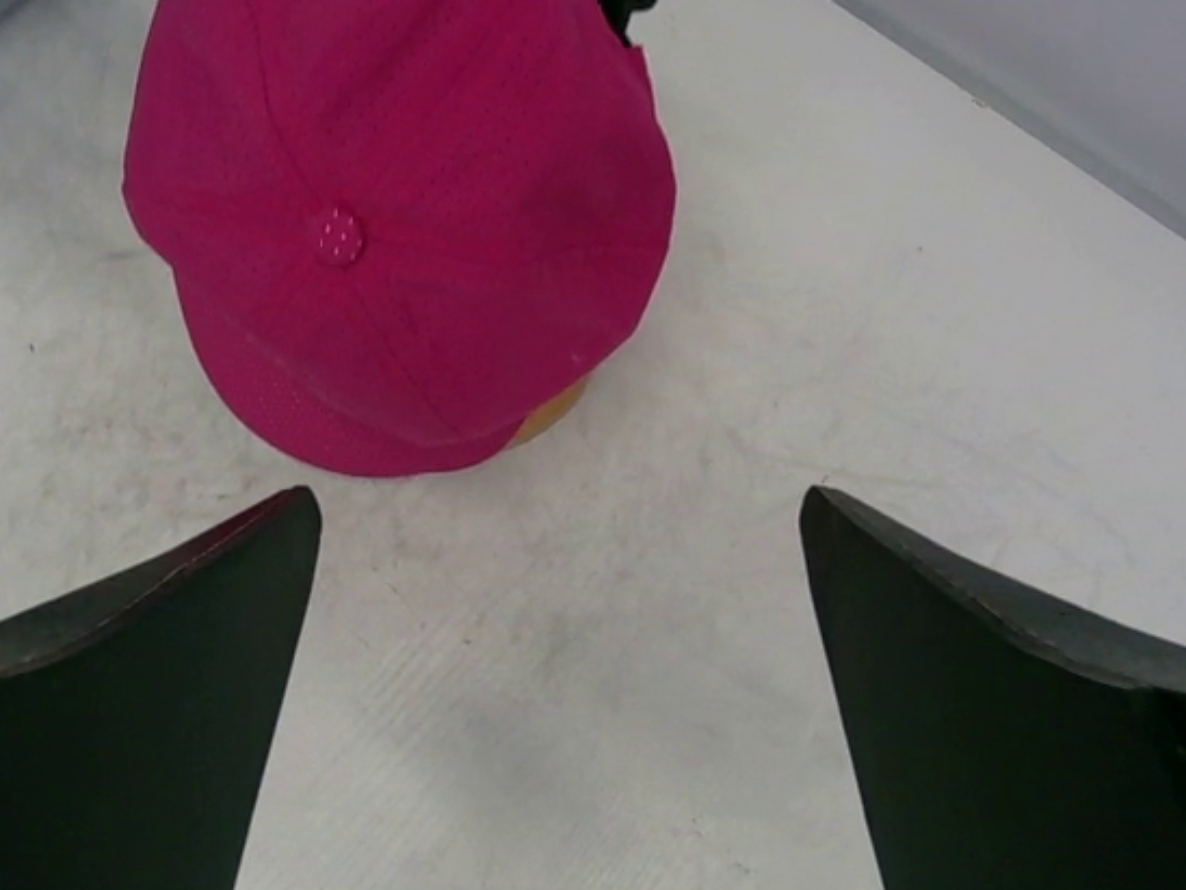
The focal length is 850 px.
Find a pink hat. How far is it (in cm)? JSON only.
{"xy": [401, 187], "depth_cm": 22.0}
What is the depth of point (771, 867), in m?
0.372
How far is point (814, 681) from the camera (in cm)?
39.9
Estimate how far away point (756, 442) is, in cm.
43.6
